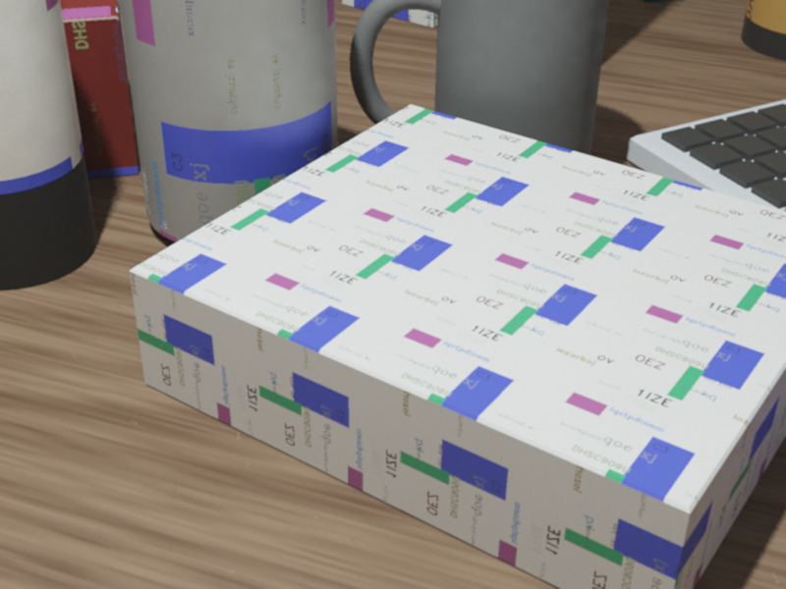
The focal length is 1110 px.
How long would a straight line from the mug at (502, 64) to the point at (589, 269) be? It's about 12.4 centimetres.
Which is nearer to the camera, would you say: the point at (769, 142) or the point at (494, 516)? The point at (494, 516) is closest.
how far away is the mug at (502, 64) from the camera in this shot It's roughly 43.6 centimetres from the lens.
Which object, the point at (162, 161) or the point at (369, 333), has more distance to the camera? It's the point at (162, 161).
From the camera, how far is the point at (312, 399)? Its depth is about 31.9 centimetres.
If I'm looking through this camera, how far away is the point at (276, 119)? The camera is 40.3 centimetres from the point at (276, 119).
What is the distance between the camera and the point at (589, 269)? 34.5 centimetres.
